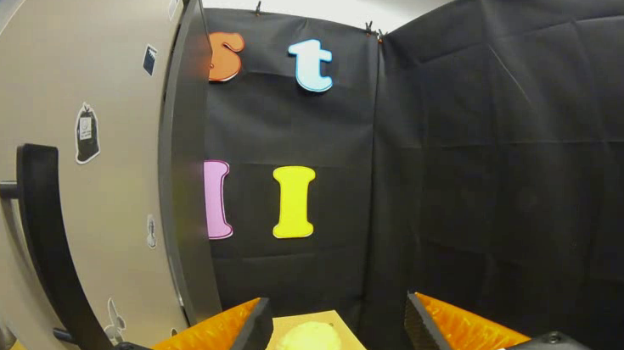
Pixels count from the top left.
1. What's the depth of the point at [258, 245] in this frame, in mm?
1036 millimetres
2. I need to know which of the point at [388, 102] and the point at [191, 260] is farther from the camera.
The point at [388, 102]
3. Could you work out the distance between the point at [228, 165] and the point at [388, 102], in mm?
710 millimetres
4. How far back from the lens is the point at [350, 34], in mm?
1124 millimetres
